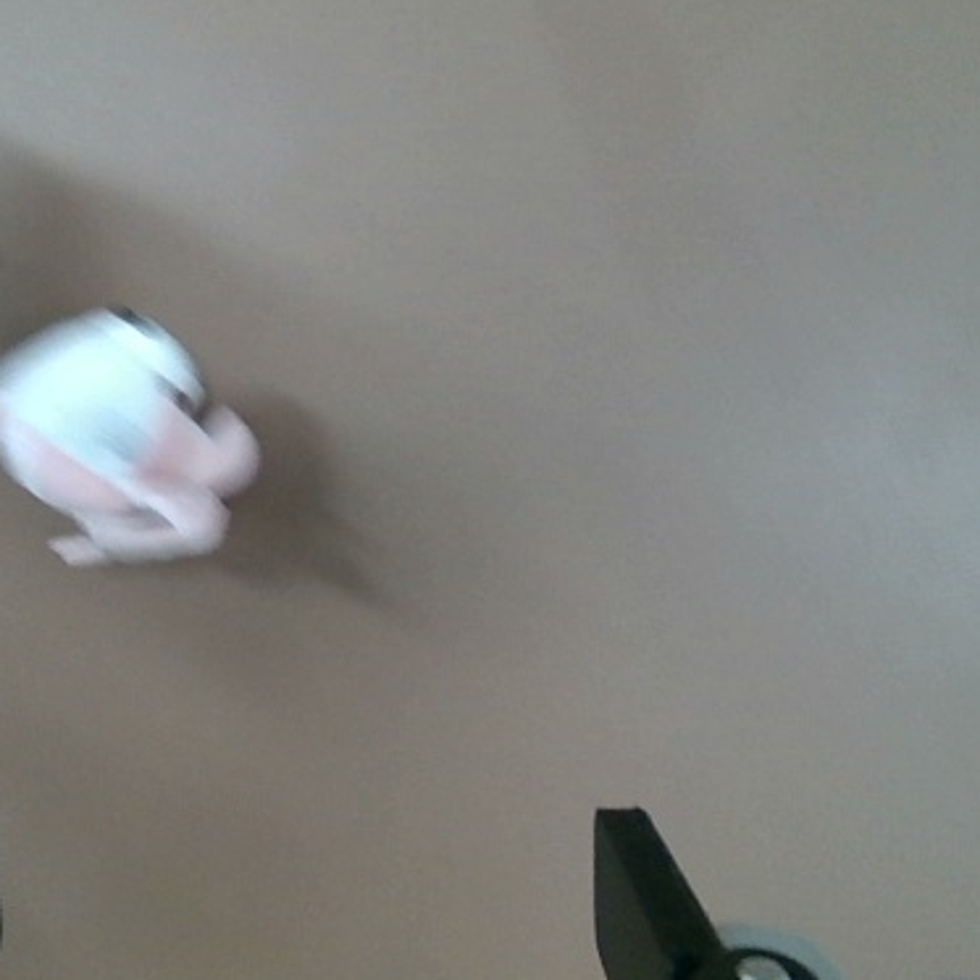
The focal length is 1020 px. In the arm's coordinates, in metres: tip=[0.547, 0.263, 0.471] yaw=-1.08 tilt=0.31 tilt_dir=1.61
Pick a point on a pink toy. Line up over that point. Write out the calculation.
Pink toy: pixel (90, 413)
Spot straight below the gripper: (553, 565)
Gap right in the image ≈ -0.221 m
Gap up in the image ≈ 0.090 m
Image right, in the arm's axes = (cos(yaw), sin(yaw)) = (cos(-1.08), sin(-1.08)) = (0.471, -0.882)
Image up, in the arm's axes = (-sin(yaw), cos(yaw)) = (0.882, 0.471)
Move = gap right × image right + gap up × image up = -0.221 × (0.471, -0.882) + 0.090 × (0.882, 0.471) = (-0.025, 0.237) m
Target = tip + move = (0.547, 0.263) + (-0.025, 0.237) = (0.522, 0.500) m
Length of the move = √((-0.025)² + 0.237²) = 0.238 m
Already lined up (within 0.02 m)? 0.238 ≥ 0.02, so no
